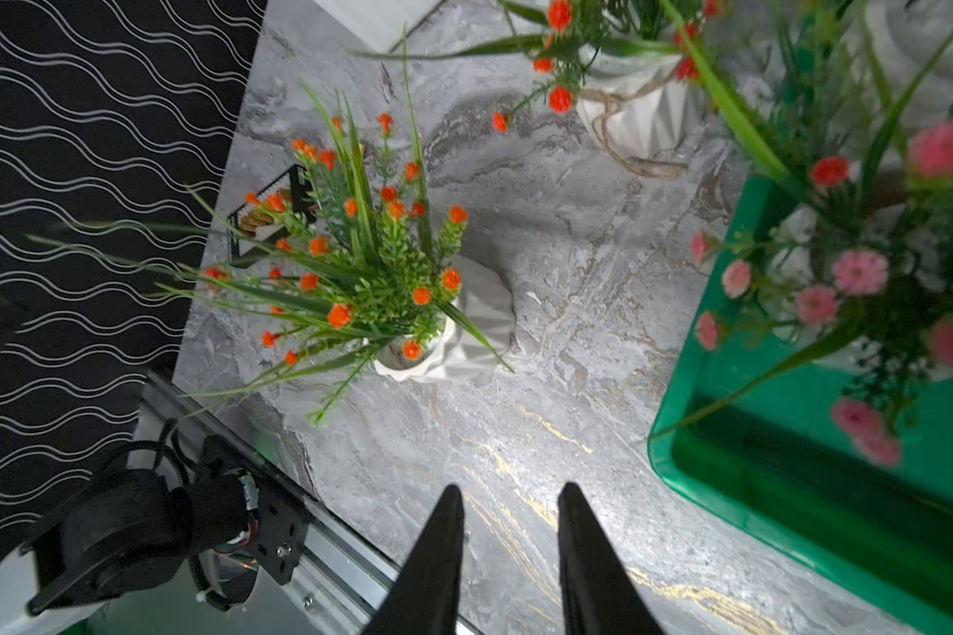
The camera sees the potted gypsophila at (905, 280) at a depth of eleven centimetres.
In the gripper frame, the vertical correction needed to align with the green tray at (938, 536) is ten centimetres down.
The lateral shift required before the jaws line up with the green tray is twenty-one centimetres to the right.
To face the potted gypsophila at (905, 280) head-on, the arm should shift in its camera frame up.
